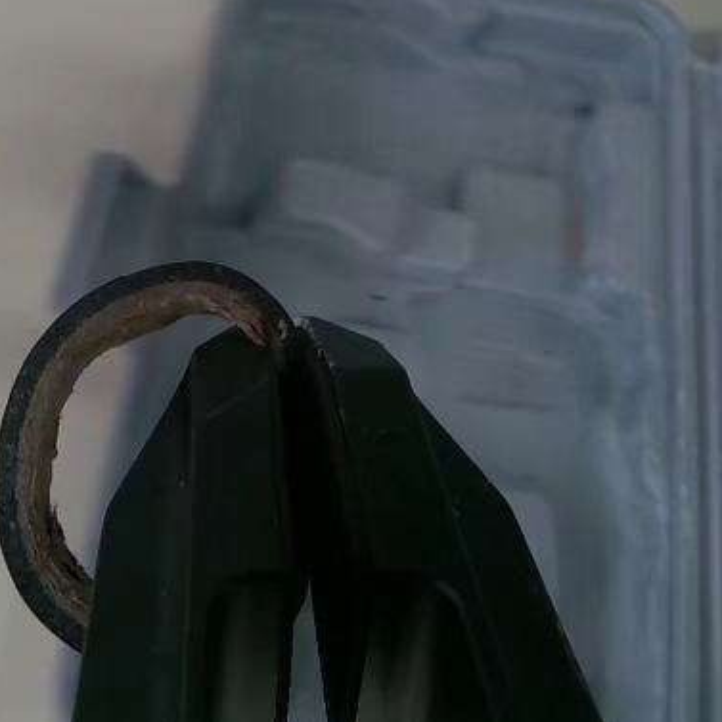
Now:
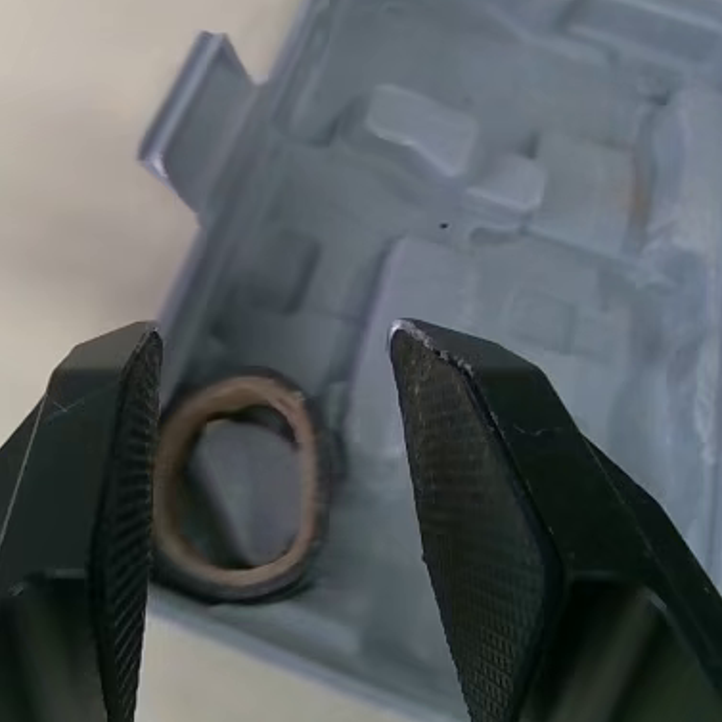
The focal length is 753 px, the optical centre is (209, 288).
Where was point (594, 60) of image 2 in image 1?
[512, 80]
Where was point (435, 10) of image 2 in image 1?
[342, 47]
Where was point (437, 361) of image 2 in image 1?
on the gripper
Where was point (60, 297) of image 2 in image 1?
hidden
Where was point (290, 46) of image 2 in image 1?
[194, 132]
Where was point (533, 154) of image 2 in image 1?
[458, 204]
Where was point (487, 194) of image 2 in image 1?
[417, 257]
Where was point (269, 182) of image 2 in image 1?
hidden
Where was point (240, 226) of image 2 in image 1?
[171, 341]
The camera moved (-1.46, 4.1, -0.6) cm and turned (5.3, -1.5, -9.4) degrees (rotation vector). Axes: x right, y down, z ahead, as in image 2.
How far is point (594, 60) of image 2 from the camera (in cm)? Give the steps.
In image 1: (512, 80)
Lens distortion: small
Without the rotation = (512, 80) rotated by (-5.3, 1.5, 9.4) degrees = (554, 204)
Shift in y = 204 − 60 = 144 px
Pixels from centre = 204 − 288 = -84 px
Depth = (focal length × move down − pixels from centre × move ahead) / shift = (753 × 4.1 − (-84) × (-0.6)) / 144 = (3087.3 − 50.4) / 144 = 3036.9 / 144 = 21.1 cm
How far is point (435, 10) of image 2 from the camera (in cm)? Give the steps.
In image 1: (342, 47)
Lens distortion: small
Without the rotation = (342, 47) rotated by (-5.3, 1.5, 9.4) degrees = (390, 146)
Shift in y = 146 − 10 = 136 px
Pixels from centre = 146 − 288 = -142 px
Depth = (focal length × move down − pixels from centre × move ahead) / shift = (753 × 4.1 − (-142) × (-0.6)) / 136 = (3087.3 − 85.2) / 136 = 3002.1 / 136 = 22.1 cm
